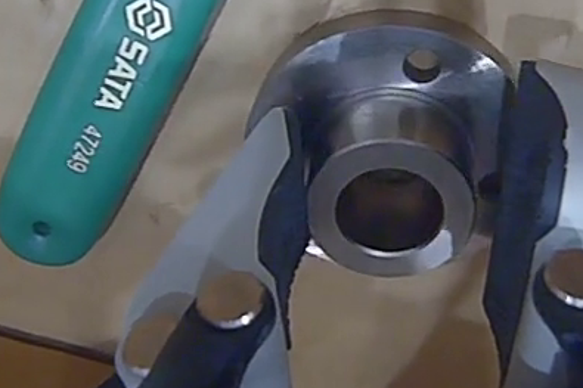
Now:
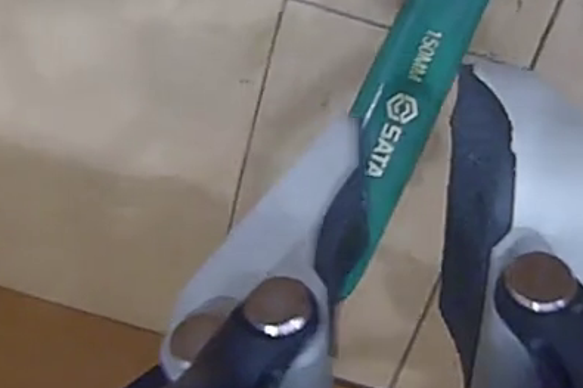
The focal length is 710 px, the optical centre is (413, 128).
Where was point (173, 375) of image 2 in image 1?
on the gripper
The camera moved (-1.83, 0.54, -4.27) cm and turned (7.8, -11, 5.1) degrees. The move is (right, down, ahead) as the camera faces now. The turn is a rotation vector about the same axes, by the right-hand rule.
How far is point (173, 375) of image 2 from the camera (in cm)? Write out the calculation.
In image 1: it moves with the camera, so can't triangulate
Estimated depth ≈ 8.0 cm
